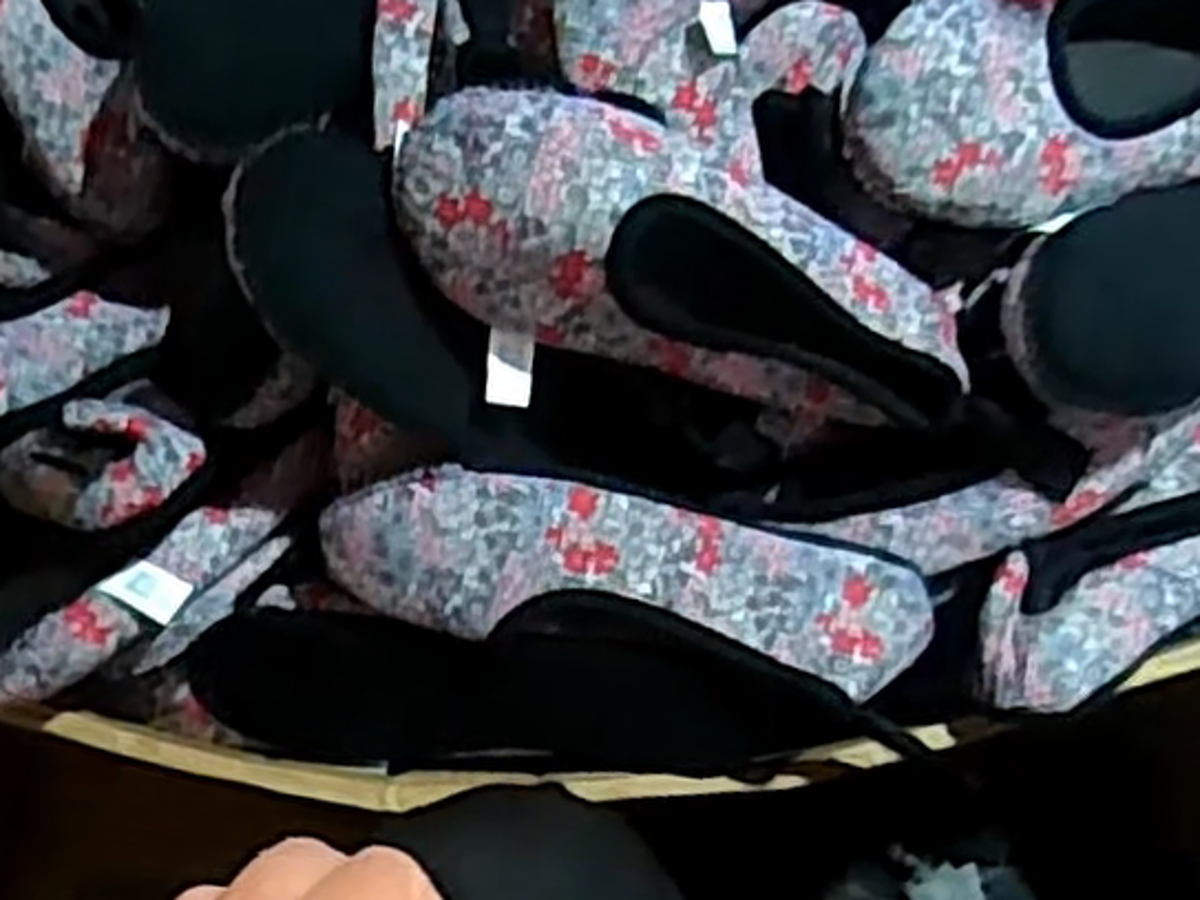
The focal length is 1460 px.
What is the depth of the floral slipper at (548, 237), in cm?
59.3
